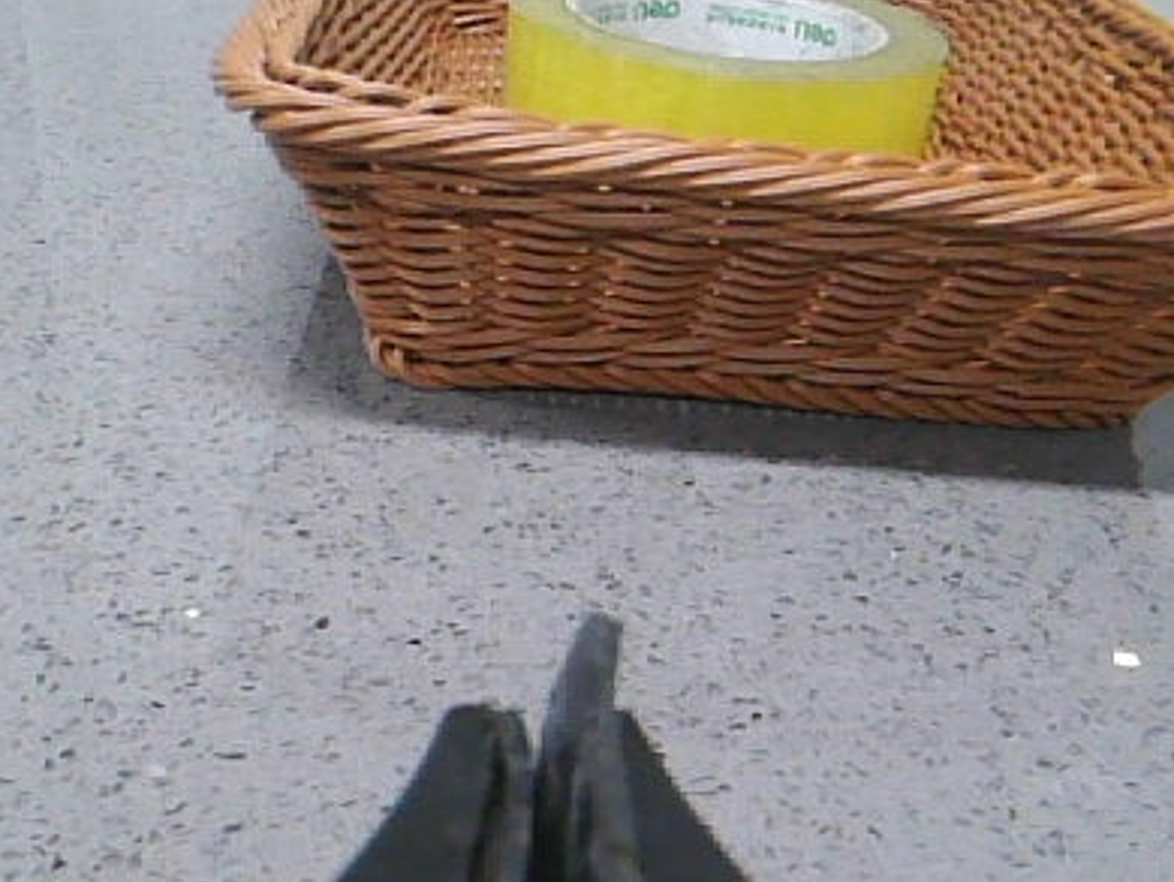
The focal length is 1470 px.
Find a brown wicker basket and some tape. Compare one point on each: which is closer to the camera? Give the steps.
Brown wicker basket: at (793, 275), depth ≈ 28.8 cm
Tape: at (723, 61), depth ≈ 33.5 cm
Depths: 28.8 < 33.5
Closer to the camera: brown wicker basket
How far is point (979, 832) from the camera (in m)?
0.215
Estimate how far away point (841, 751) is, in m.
0.228
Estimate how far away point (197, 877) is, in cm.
19.2
